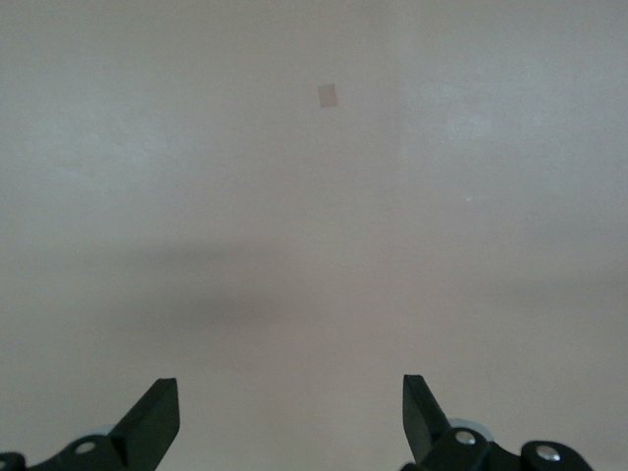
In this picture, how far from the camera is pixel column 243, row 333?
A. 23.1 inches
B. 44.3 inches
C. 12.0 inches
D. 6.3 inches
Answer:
A
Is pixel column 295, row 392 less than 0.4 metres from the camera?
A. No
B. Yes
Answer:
A
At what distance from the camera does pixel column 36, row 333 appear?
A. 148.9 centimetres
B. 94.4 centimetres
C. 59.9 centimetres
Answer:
C
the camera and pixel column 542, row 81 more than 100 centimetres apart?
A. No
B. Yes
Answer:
A
